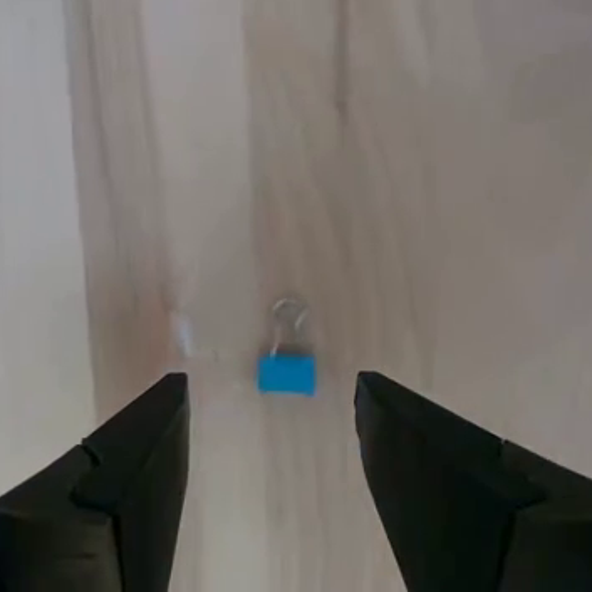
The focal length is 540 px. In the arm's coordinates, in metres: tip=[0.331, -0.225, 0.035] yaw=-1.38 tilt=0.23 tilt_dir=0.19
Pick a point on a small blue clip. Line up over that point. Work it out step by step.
Small blue clip: at (285, 371)
Going straight down, the gripper lands at: (255, 350)
Gap right in the picture ~ 0.008 m
Gap up in the picture ~ -0.005 m
Picture right, in the arm's axes = (cos(yaw), sin(yaw)) = (cos(-1.38), sin(-1.38)) = (0.190, -0.982)
Picture up, in the arm's axes = (-sin(yaw), cos(yaw)) = (0.982, 0.190)
Move = gap right * picture right + gap up * picture up = 0.008 * (0.190, -0.982) + (-0.005) * (0.982, 0.190) = (-0.003, -0.009) m
Goal = tip + move = (0.331, -0.225) + (-0.003, -0.009) = (0.328, -0.234) m
Length of the move = sqrt((-0.003)**2 + (-0.009)**2) = 0.009 m
Lined up before moving (within 0.02 m)? 0.009 < 0.02, so yes
